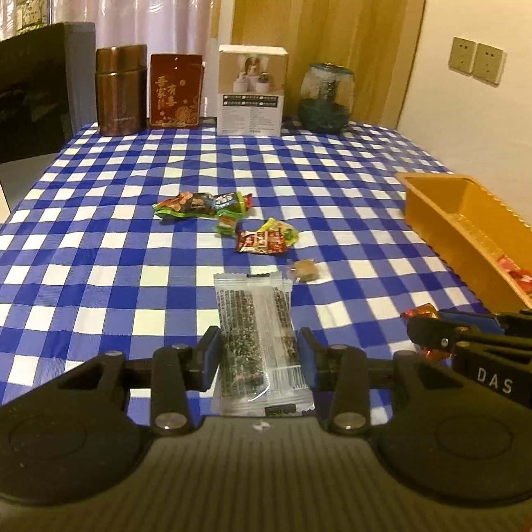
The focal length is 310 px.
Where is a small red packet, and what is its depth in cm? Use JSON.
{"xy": [263, 242], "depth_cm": 32.4}
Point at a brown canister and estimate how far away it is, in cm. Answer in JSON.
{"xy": [122, 69], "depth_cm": 46.2}
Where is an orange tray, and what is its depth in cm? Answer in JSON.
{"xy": [456, 200], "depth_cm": 43.1}
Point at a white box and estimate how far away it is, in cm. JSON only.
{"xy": [251, 73], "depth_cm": 49.8}
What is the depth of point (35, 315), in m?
0.22
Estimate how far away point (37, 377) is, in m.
0.18
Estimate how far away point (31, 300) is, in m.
0.23
